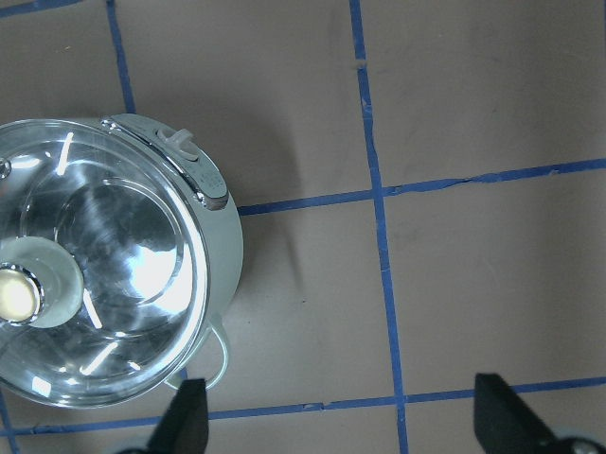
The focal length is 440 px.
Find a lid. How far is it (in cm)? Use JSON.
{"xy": [105, 274], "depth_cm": 44.8}
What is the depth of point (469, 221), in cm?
45.0
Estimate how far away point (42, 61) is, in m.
0.452
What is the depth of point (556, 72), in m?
0.417
